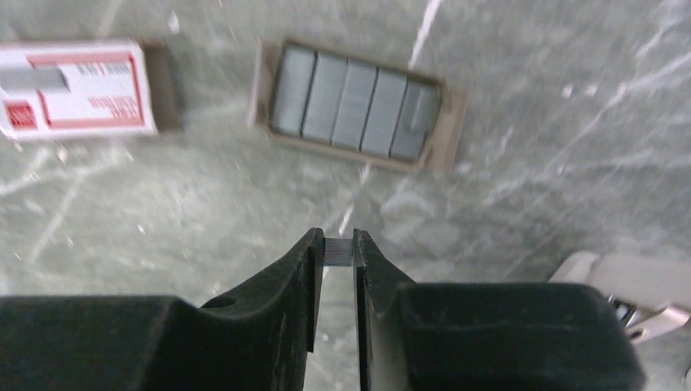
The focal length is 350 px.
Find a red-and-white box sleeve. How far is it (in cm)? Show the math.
Pixel: (77, 89)
Opposite edges: (76, 43), (79, 136)
Span in pixels = sqrt((79 - 76)^2 + (136 - 43)^2) = 93 px
Physical span ≈ 3.7 cm
Distance from the camera = focal length * physical span / span in pixels = 350 * 3.7 / 93 = 13.9 cm
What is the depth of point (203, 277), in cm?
18.2
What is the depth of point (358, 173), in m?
0.167
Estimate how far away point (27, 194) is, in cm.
17.0
